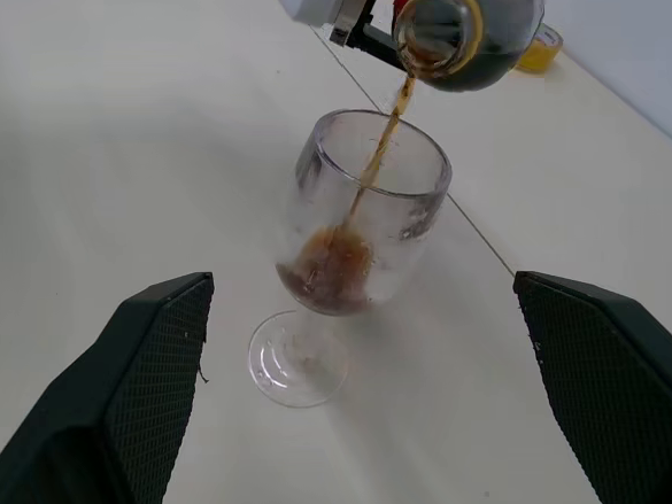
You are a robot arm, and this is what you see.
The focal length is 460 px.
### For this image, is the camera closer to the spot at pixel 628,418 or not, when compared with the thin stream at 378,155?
yes

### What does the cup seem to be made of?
Clear glass or plastic.

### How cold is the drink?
Can't tell from a photo.

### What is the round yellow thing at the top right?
It looks like a roll of tape.

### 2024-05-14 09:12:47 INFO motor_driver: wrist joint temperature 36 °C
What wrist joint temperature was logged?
The logged wrist joint temperature was 36 °C.

